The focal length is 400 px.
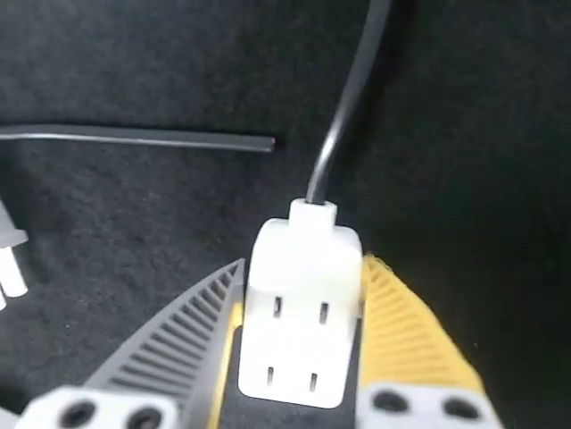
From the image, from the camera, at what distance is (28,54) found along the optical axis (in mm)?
119

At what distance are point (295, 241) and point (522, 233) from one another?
6.4cm

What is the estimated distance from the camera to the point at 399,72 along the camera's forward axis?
108 mm

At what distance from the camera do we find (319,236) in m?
0.10

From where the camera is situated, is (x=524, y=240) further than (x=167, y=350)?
Yes

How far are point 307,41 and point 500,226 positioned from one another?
0.242 ft

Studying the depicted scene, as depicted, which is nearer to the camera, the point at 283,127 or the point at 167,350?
the point at 167,350

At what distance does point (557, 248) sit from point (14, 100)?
0.16 metres

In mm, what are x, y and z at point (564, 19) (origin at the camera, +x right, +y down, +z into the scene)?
(72, -47, 100)

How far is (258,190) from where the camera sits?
120mm

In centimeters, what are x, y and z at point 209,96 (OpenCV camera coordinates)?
(-1.9, -3.2, 11.5)

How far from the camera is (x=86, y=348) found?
14.1cm

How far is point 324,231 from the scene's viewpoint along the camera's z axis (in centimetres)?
10.4

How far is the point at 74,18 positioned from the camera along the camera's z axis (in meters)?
0.12

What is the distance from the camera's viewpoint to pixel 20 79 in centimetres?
12.1

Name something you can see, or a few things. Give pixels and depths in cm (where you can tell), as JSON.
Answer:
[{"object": "socket", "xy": [301, 331], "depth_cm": 10.7}, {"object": "loose plug", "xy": [10, 264]}]
